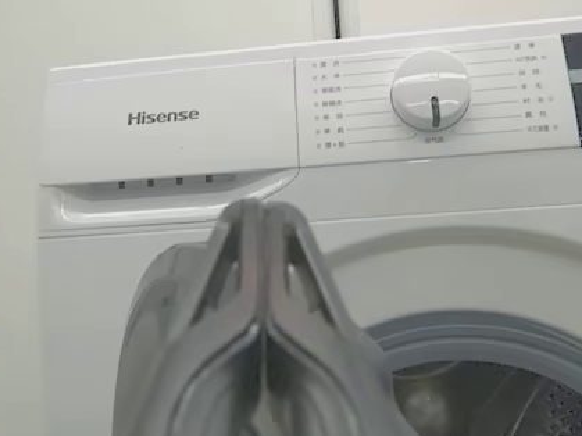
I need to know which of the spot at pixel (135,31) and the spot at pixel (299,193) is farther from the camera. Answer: The spot at pixel (135,31)
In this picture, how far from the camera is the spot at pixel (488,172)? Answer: 43.3 cm
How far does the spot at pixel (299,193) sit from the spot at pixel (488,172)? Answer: 12.2 cm
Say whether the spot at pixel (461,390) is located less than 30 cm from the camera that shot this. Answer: No
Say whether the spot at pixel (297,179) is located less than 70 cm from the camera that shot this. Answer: Yes
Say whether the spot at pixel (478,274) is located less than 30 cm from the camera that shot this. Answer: No
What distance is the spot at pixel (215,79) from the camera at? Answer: 45.4 cm
